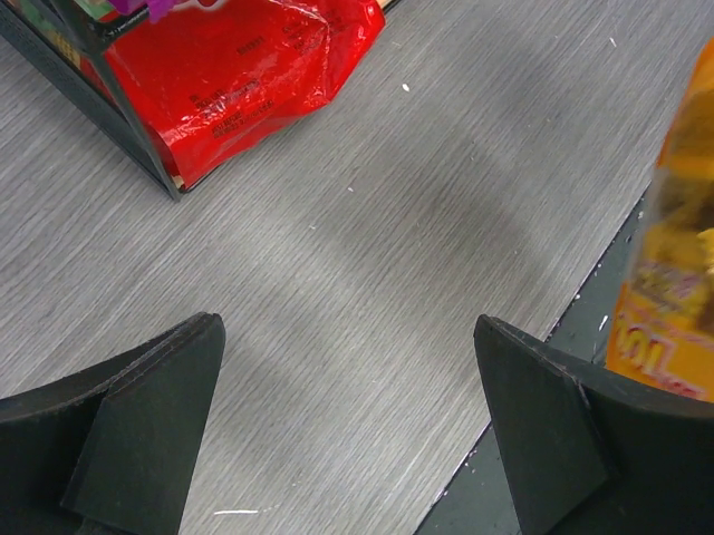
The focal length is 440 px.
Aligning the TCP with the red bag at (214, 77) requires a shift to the left.
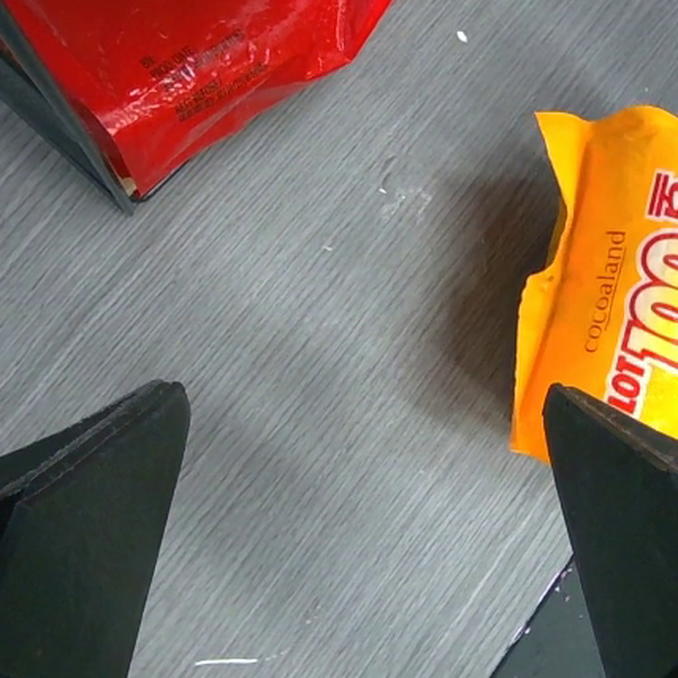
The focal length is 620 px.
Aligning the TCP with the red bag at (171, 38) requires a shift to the left.
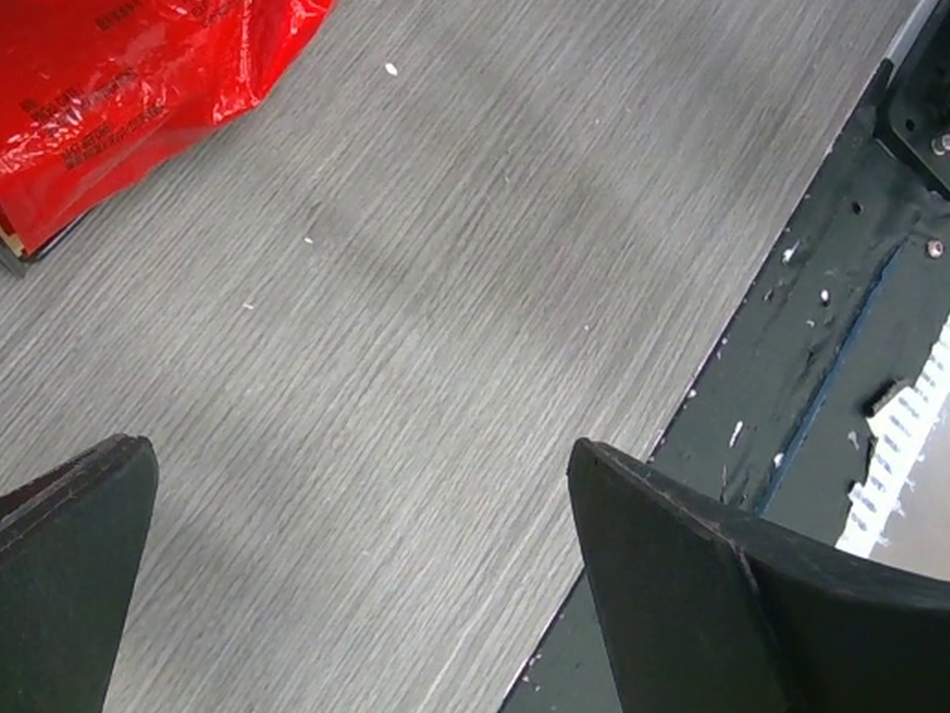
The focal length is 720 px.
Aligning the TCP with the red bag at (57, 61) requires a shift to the left.
